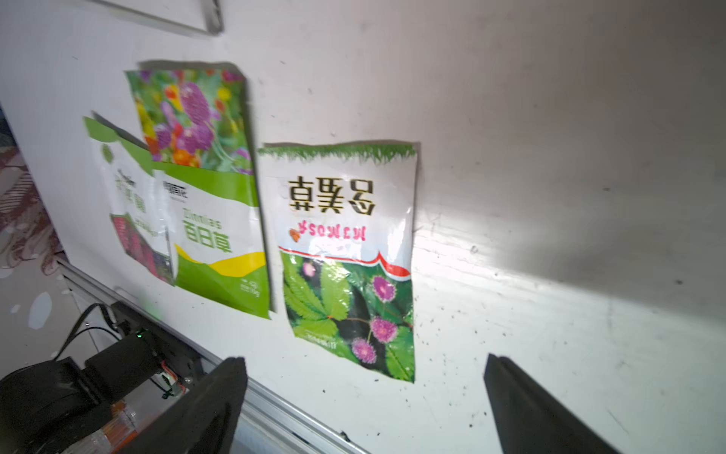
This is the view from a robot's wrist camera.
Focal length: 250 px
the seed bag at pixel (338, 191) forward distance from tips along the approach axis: 8.0 centimeters.
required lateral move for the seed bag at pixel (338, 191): Left.
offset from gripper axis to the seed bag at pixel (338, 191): Left: 1.6 centimeters; up: 3.7 centimeters.
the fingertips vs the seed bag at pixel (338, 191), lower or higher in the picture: Lower.
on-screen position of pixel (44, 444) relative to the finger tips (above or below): Below.
